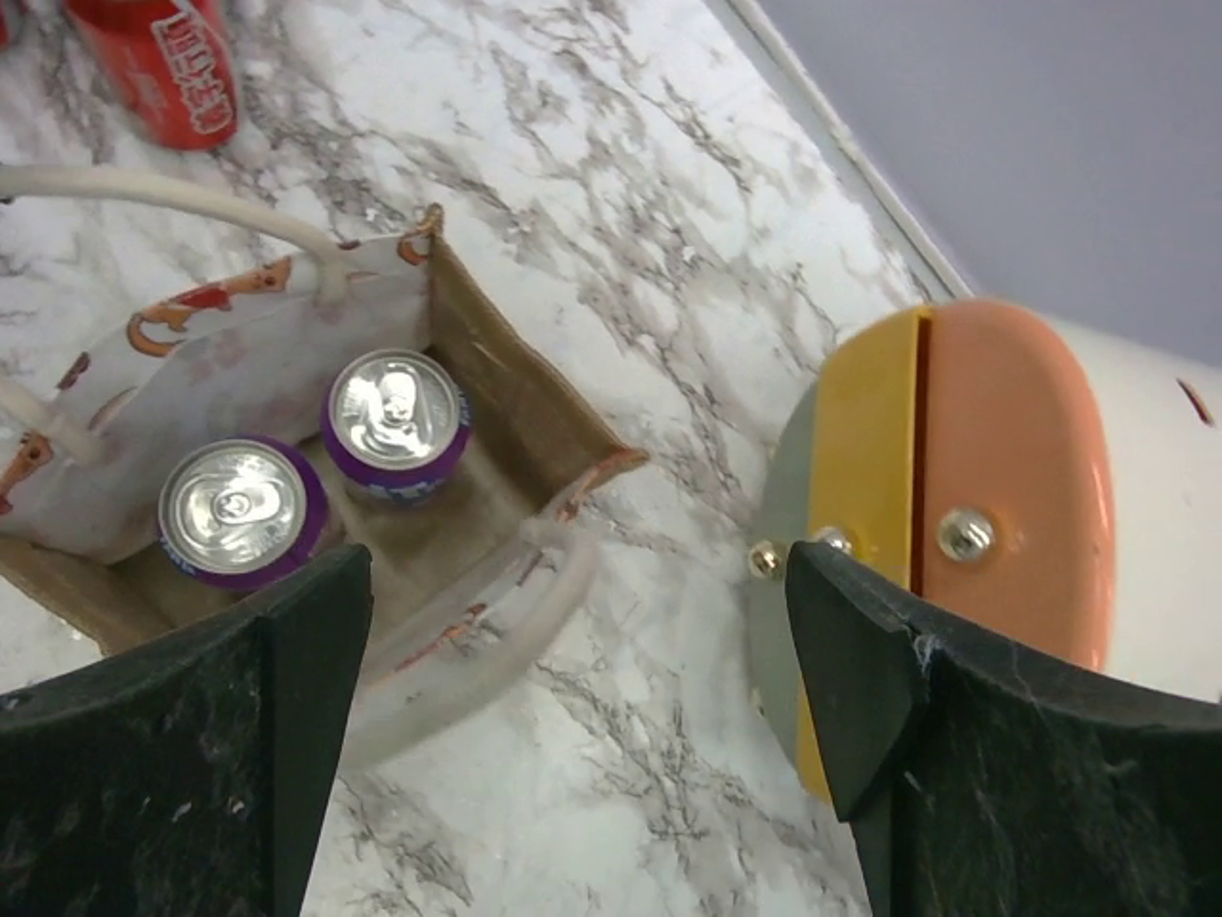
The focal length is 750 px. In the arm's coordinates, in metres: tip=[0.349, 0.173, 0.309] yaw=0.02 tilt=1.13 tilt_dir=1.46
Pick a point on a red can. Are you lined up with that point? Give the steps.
Red can: at (159, 48)
Where the gripper would land if it went straight down: (489, 595)
Error right in the picture ~ -0.156 m
Error up in the picture ~ 0.255 m
Picture right, in the arm's axes = (cos(yaw), sin(yaw)) = (cos(0.02), sin(0.02)) = (1.000, 0.020)
Picture up, in the arm's axes = (-sin(yaw), cos(yaw)) = (-0.020, 1.000)
Move = error right * picture right + error up * picture up = -0.156 * (1.000, 0.020) + 0.255 * (-0.020, 1.000) = (-0.161, 0.252) m
Target = tip + move = (0.349, 0.173) + (-0.161, 0.252) = (0.188, 0.425) m
Distance to move = sqrt((-0.161)**2 + 0.252**2) = 0.299 m
Lined up (within 0.02 m)? 0.299 >= 0.02, so no
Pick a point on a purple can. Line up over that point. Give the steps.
Purple can: at (396, 415)
Where the gripper would land if it went straight down: (489, 595)
Error right in the picture ~ -0.038 m
Error up in the picture ~ 0.077 m
Picture right, in the arm's axes = (cos(yaw), sin(yaw)) = (cos(0.02), sin(0.02)) = (1.000, 0.020)
Picture up, in the arm's axes = (-sin(yaw), cos(yaw)) = (-0.020, 1.000)
Move = error right * picture right + error up * picture up = -0.038 * (1.000, 0.020) + 0.077 * (-0.020, 1.000) = (-0.040, 0.076) m
Target = tip + move = (0.349, 0.173) + (-0.040, 0.076) = (0.309, 0.249) m
Distance to move = sqrt((-0.040)**2 + 0.076**2) = 0.086 m
Already lined up (within 0.02 m)? 0.086 >= 0.02, so no
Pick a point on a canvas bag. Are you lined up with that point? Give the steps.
Canvas bag: at (239, 354)
Where the gripper would land if it went straight down: (489, 595)
Error right in the picture ~ -0.103 m
Error up in the picture ~ 0.101 m
Picture right, in the arm's axes = (cos(yaw), sin(yaw)) = (cos(0.02), sin(0.02)) = (1.000, 0.020)
Picture up, in the arm's axes = (-sin(yaw), cos(yaw)) = (-0.020, 1.000)
Move = error right * picture right + error up * picture up = -0.103 * (1.000, 0.020) + 0.101 * (-0.020, 1.000) = (-0.105, 0.099) m
Target = tip + move = (0.349, 0.173) + (-0.105, 0.099) = (0.244, 0.272) m
Distance to move = sqrt((-0.105)**2 + 0.099**2) = 0.144 m
Lined up (within 0.02 m)? 0.144 >= 0.02, so no
